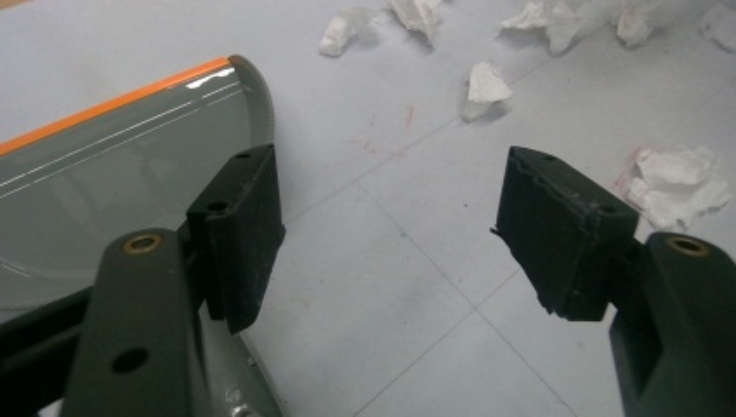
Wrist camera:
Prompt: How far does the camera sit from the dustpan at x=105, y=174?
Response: Approximately 20.9 centimeters

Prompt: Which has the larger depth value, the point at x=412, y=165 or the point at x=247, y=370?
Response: The point at x=412, y=165

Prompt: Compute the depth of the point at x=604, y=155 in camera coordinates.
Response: Approximately 22.2 centimeters

